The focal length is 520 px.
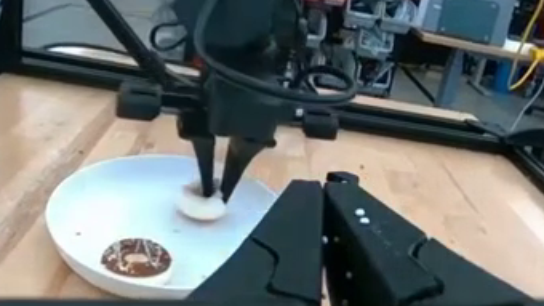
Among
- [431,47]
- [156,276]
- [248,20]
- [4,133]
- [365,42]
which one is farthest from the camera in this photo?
[431,47]

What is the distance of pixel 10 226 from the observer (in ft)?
1.32

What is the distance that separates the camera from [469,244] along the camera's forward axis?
504mm

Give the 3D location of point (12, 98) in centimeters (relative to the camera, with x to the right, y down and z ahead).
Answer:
(-31.4, -6.6, 62.1)

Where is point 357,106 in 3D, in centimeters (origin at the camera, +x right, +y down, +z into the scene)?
(12.8, -7.1, 77.8)

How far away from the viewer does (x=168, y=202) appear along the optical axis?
0.46 meters

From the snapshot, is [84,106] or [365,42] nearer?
[84,106]

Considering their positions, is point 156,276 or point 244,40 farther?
point 156,276

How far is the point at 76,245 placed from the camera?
377 millimetres

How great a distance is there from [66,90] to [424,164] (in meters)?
0.48

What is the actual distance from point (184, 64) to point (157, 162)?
1.147ft

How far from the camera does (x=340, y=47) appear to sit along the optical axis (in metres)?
2.22

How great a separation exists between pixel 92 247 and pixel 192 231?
0.269 ft

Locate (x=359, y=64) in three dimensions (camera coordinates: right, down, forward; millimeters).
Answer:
(383, -389, 2261)

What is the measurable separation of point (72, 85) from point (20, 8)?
12.1 centimetres

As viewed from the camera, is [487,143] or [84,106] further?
[487,143]

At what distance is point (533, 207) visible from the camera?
0.60 metres

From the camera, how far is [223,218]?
17.83 inches

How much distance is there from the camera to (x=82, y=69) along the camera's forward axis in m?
0.72

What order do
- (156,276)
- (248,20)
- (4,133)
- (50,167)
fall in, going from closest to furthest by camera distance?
(248,20) < (156,276) < (50,167) < (4,133)

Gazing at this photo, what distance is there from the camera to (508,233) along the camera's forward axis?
53.4 centimetres

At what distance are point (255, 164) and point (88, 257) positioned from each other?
0.24 m

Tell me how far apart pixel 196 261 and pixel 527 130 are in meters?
0.55
